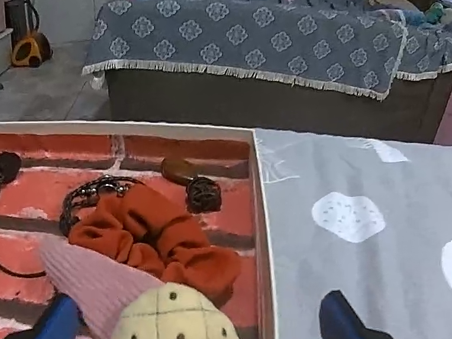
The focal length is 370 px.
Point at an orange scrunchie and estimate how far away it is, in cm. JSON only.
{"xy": [183, 256], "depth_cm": 19.5}
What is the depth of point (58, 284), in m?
0.18
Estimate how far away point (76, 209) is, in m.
0.26
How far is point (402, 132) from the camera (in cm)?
163.0
